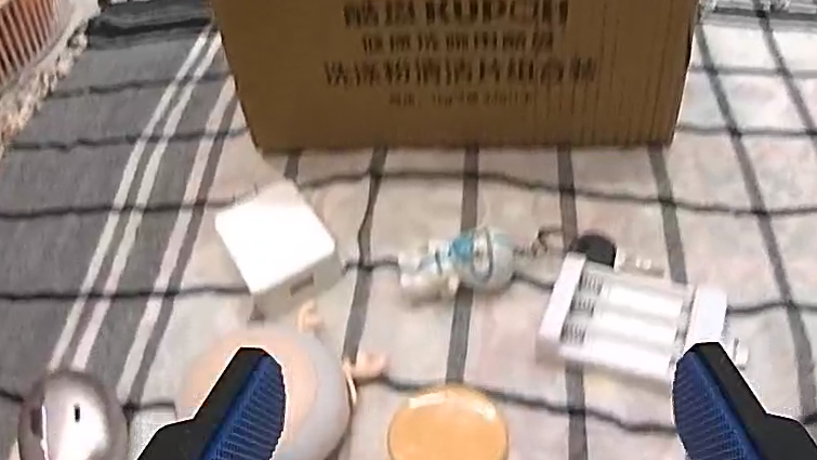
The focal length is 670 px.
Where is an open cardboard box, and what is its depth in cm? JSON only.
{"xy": [458, 12], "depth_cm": 29.6}
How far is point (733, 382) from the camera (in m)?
0.098
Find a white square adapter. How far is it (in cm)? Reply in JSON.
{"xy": [279, 245], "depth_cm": 29.4}
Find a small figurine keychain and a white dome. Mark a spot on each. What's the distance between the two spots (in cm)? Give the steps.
Small figurine keychain: pixel (474, 261), depth: about 28.4 cm
White dome: pixel (306, 412), depth: about 22.9 cm
Difference across the image: about 7.9 cm
Depth difference = 28.4 - 22.9 = 5.5 cm
Distance = sqrt(difference across the image^2 + depth difference^2) = sqrt(7.9^2 + 5.5^2) = 9.6 cm
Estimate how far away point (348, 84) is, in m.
0.329
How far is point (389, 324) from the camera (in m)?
0.287
